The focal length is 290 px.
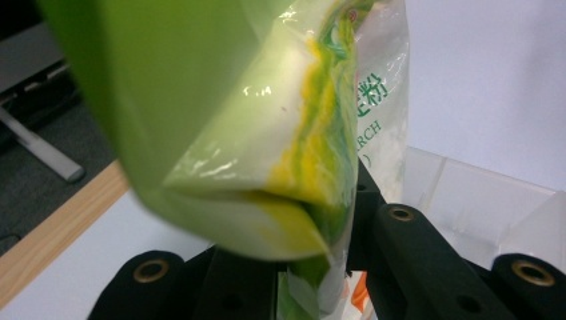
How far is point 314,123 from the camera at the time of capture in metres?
0.057

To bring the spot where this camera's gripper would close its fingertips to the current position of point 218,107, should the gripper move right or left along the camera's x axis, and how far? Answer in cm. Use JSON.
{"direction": "left", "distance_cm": 2.1}

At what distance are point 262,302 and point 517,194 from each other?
0.546 ft

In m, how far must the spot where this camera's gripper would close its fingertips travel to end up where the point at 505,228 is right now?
0.142

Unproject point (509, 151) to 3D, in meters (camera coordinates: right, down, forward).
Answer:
(0.181, -0.007, 0.230)

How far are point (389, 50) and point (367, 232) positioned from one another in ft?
0.206

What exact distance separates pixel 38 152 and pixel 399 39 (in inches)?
62.25

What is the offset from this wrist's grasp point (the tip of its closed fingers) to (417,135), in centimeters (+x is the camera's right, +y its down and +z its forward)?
(10.7, -2.9, 13.8)

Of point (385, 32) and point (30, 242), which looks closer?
point (385, 32)

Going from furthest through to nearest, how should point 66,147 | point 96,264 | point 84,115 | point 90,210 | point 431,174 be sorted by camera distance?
point 84,115 → point 66,147 → point 90,210 → point 96,264 → point 431,174

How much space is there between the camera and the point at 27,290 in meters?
0.202

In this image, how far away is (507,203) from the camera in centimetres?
16.1

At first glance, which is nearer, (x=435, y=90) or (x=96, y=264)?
(x=96, y=264)

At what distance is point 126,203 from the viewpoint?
23.9 cm

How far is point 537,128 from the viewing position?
9.52 inches

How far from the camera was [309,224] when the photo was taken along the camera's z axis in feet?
0.200

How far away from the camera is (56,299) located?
19.5 centimetres

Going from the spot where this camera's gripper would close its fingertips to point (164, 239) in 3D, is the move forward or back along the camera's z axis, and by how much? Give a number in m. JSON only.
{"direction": "forward", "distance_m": 0.101}

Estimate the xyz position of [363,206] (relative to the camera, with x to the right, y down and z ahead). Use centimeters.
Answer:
(2.2, 1.2, 7.8)

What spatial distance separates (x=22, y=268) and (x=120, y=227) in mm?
83

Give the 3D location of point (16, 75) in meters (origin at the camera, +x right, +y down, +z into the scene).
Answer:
(-1.116, -0.357, 1.206)

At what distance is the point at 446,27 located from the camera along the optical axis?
36.0cm

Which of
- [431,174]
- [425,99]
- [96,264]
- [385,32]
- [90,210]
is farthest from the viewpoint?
[425,99]

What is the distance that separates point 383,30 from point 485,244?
16.4 cm

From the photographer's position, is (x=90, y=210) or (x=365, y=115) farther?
(x=90, y=210)

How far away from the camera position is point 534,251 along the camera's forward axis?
17.2cm

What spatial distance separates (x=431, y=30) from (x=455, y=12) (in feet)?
0.187
